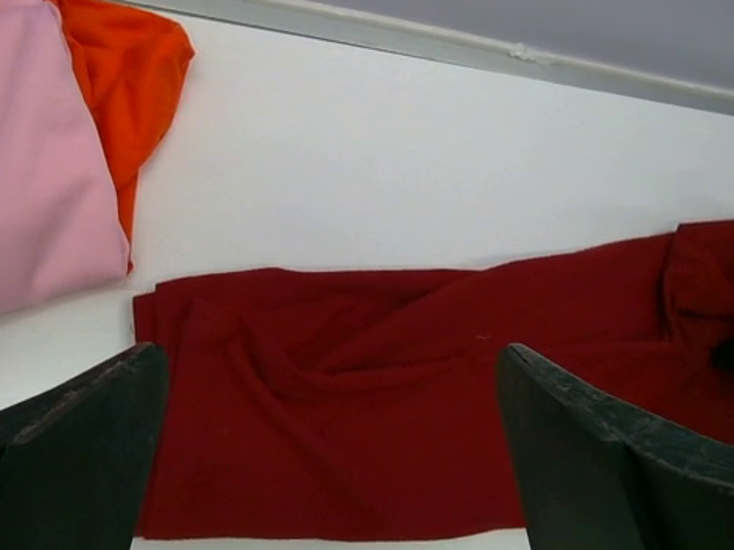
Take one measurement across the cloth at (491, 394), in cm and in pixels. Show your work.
Physical size ≈ 17.9 cm
Endpoints: (478, 271), (506, 526)
Apparent size = √((506 − 478)² + (526 − 271)²) = 257 px
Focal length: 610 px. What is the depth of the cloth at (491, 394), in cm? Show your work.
Depth = focal length × physical size ÷ apparent size = 610 × 17.9 ÷ 257 = 42.5 cm
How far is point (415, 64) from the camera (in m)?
0.505
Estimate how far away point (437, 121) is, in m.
0.495
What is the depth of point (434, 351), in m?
0.426
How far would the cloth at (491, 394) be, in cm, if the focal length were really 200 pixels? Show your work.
Depth = focal length × physical size ÷ apparent size = 200 × 17.9 ÷ 257 = 13.9 cm
